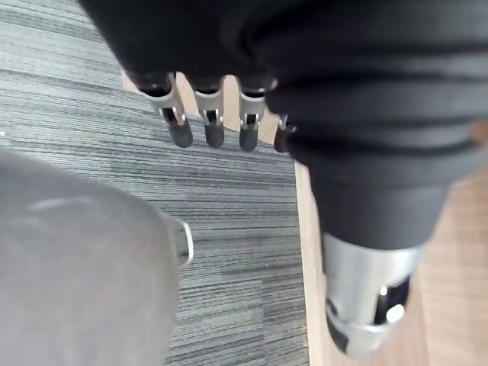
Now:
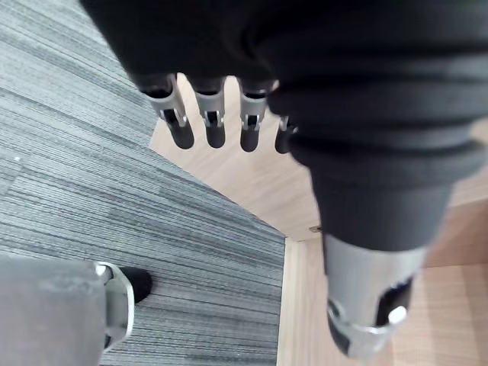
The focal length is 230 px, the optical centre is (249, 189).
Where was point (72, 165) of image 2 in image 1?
[57, 127]
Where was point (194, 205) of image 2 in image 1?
hidden
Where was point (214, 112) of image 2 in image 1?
on the gripper
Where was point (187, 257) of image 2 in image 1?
[199, 193]
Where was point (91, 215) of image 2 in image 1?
[95, 172]
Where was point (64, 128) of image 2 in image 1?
[34, 90]
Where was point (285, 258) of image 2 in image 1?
[296, 176]
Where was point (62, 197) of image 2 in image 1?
[61, 161]
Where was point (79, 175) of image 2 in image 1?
[68, 136]
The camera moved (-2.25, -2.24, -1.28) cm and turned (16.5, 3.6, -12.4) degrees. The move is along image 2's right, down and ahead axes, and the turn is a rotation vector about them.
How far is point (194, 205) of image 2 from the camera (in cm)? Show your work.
Same point in image 1: hidden, so can't triangulate
Depth ≈ 53.0 cm
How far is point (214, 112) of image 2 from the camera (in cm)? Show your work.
Same point in image 1: it moves with the camera, so can't triangulate
Depth ≈ 14.3 cm
